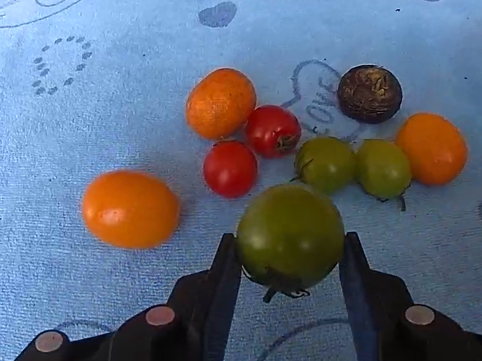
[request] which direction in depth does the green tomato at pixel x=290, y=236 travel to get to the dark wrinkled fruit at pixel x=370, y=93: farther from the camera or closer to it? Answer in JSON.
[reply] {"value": "farther"}
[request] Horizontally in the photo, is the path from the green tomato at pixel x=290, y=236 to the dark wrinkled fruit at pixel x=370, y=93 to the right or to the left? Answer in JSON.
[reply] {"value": "right"}
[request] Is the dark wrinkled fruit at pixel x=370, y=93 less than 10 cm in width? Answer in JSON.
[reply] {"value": true}
